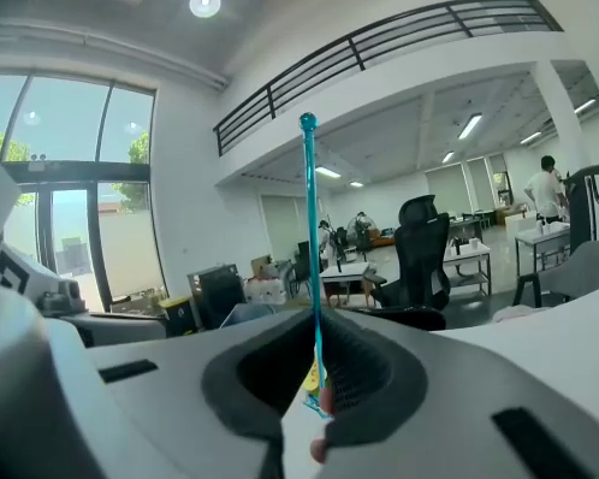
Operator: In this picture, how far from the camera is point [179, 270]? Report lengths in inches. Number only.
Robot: 107.8
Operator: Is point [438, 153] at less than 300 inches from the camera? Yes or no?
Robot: yes
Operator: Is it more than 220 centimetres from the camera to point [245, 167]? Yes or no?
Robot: yes
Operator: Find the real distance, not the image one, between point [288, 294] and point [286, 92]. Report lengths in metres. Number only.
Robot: 3.592
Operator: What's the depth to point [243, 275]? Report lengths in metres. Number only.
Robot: 3.719
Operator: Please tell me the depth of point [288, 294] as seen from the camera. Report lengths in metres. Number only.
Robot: 3.607
